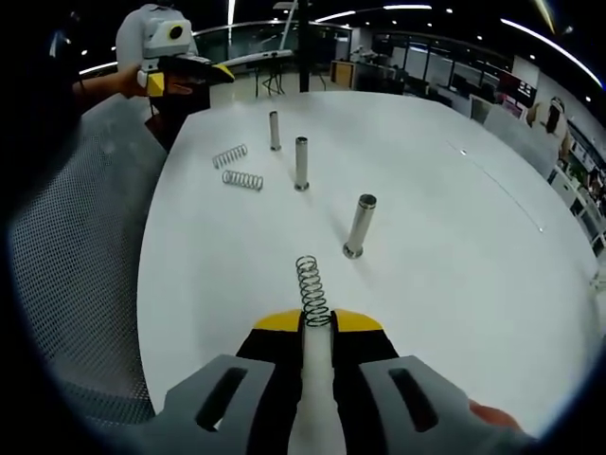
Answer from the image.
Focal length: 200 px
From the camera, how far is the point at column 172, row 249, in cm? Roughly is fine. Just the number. 16
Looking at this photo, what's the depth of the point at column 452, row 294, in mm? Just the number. 132
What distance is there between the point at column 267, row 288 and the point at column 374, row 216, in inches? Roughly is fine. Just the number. 5
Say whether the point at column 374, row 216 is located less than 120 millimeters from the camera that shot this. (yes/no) no
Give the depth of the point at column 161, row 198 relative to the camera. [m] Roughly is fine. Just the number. 0.21
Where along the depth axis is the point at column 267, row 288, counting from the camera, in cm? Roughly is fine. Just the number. 14
